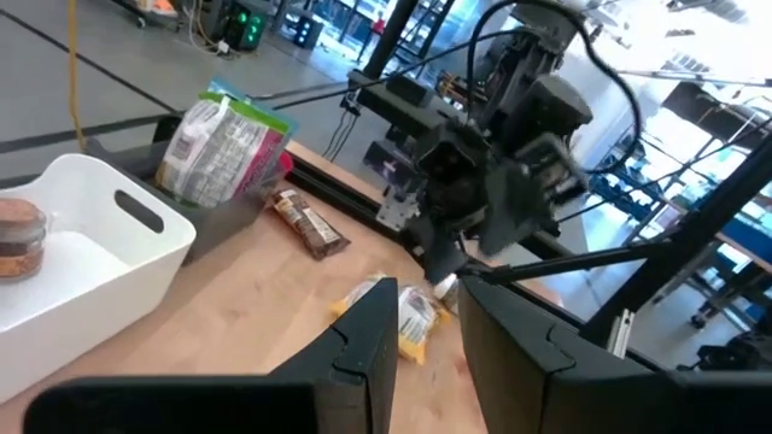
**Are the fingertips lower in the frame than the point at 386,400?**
No.

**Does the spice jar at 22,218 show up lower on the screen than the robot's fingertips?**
No.

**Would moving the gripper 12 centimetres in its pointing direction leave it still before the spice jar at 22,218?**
Yes.

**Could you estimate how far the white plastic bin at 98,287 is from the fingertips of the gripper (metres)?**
0.239 metres.

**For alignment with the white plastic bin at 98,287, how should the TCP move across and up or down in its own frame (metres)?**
0.195 metres to the left / 0.068 metres down.

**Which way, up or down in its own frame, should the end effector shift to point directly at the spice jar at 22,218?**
Down.

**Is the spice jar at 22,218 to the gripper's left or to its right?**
Left.

